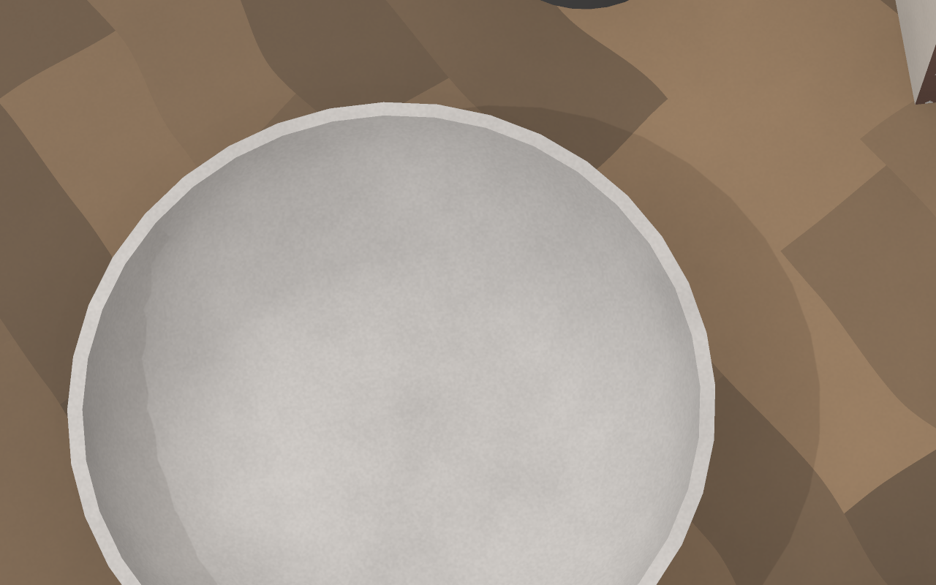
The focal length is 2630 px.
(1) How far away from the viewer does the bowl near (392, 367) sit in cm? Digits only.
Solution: 55.4
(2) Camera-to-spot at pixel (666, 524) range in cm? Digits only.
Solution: 51.8
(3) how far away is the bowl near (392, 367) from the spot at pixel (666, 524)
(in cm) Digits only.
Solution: 7.2
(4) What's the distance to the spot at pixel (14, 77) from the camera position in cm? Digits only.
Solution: 58.3
